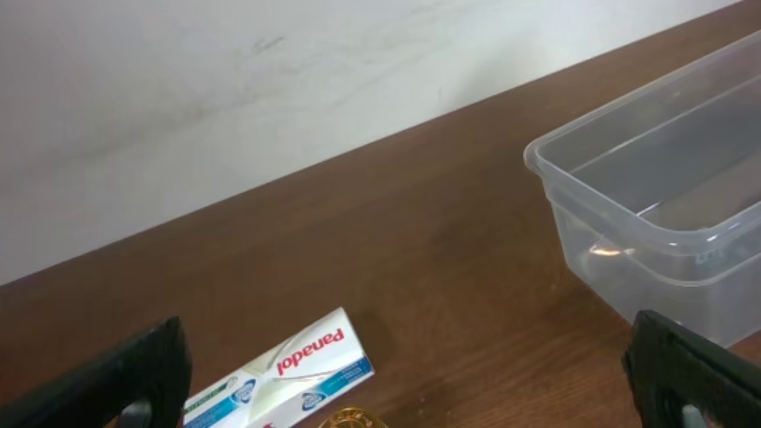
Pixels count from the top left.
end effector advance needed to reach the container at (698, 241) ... 9.1cm
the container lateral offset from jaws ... 12.3cm to the right
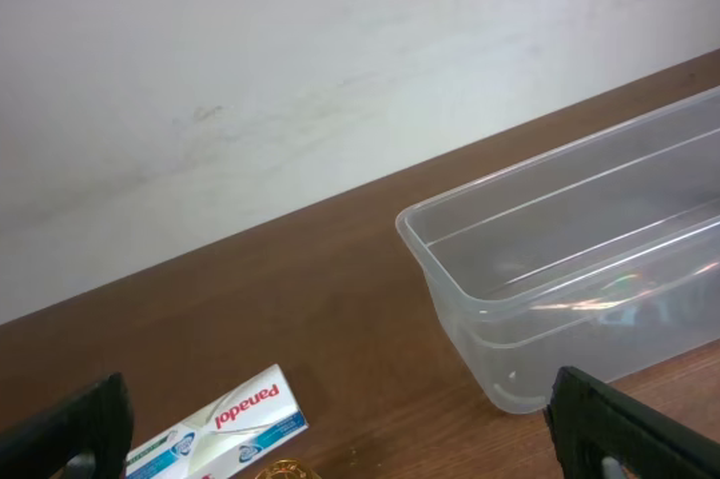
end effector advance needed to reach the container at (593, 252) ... 24.6cm
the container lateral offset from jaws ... 20.7cm to the right
